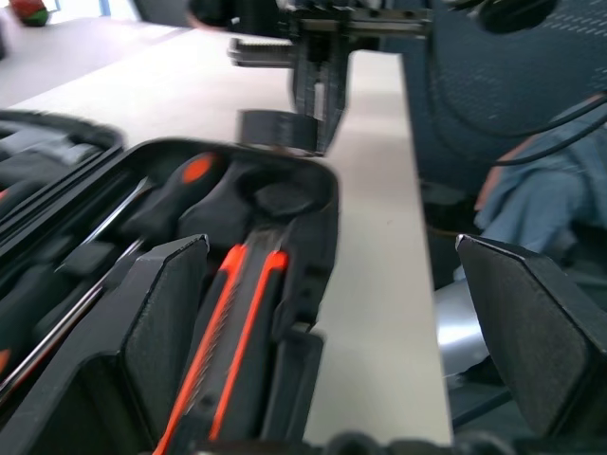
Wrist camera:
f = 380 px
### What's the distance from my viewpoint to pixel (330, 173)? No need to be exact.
9 in

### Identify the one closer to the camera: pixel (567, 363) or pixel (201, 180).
pixel (567, 363)

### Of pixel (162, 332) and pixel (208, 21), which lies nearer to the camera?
pixel (162, 332)

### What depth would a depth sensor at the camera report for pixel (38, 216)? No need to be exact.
7 in

